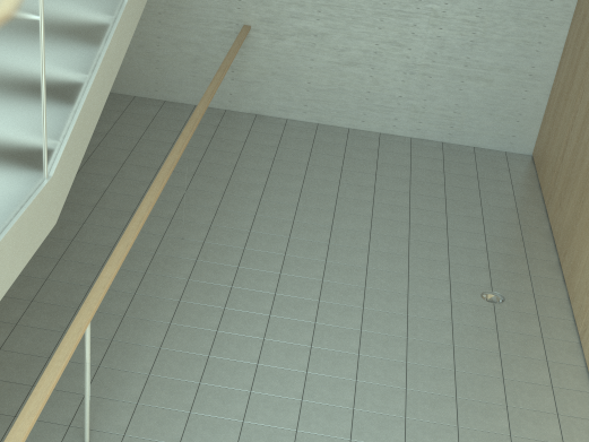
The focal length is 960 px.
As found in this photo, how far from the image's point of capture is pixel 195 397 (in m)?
5.76

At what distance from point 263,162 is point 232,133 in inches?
28.4

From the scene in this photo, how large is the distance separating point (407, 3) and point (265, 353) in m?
4.77

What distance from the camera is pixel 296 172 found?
9.21 meters

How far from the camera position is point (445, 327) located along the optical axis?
6942 mm

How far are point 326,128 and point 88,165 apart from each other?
2.72 m

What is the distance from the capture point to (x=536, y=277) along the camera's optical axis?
7.85m

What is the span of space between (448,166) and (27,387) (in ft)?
17.7

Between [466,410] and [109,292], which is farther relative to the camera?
[109,292]

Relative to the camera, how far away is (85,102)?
15.6 ft

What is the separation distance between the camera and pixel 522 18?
9.89 metres

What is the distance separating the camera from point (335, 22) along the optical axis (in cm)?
1006

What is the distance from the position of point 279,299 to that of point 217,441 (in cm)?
179

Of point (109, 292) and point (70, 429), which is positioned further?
point (109, 292)

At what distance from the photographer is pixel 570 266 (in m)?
7.77

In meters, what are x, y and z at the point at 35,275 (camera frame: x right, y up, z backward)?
(-1.85, -0.38, -6.87)

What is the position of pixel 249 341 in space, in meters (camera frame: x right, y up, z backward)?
(-0.30, -0.80, -6.42)

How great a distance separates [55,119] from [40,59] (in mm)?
365

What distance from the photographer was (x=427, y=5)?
9925 millimetres

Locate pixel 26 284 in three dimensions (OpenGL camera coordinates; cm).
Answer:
(-188, -43, -674)

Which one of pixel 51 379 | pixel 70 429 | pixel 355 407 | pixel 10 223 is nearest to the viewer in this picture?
pixel 10 223

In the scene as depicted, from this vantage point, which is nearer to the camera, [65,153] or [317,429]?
[65,153]

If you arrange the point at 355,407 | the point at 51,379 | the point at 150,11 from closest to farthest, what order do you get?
1. the point at 51,379
2. the point at 355,407
3. the point at 150,11
